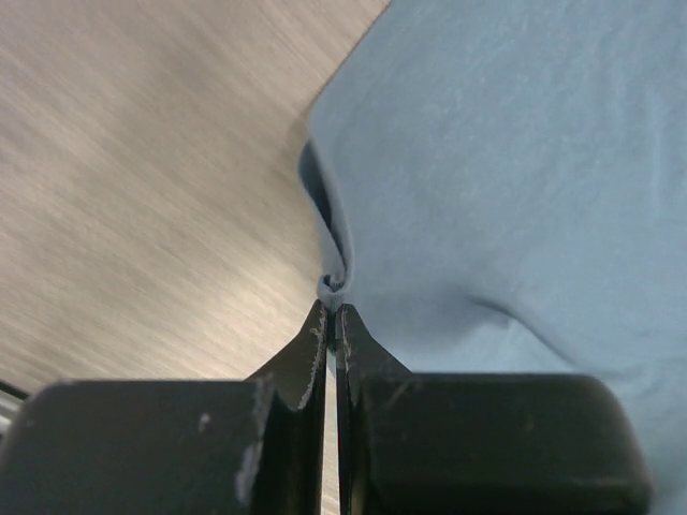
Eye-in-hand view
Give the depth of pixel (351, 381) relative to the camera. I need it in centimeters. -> 8.1 cm or so.
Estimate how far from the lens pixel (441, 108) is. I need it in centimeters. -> Somewhere near 26.7 cm.
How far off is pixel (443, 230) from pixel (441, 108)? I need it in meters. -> approx 0.079 m
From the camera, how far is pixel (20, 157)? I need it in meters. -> Estimated at 0.220 m.
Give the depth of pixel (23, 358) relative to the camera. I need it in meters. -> 0.247 m or so.
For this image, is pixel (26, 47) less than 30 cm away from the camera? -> yes
